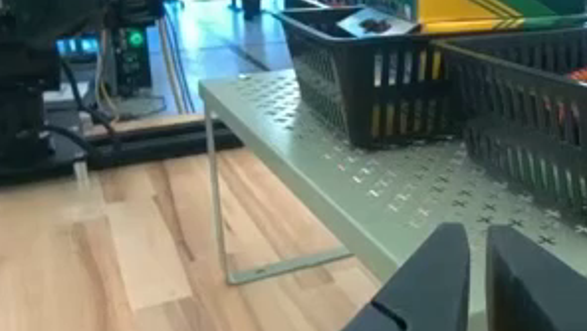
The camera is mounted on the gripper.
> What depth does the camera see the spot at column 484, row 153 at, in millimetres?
About 249 mm from the camera.
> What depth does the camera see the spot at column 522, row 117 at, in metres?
Somewhere near 0.209 m.
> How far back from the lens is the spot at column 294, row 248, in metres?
Looks like 0.539 m.
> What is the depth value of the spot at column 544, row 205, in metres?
0.218 m, roughly.
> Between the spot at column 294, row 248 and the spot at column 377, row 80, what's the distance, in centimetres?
They're about 28.7 cm apart.
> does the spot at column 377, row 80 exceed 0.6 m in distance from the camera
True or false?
False.
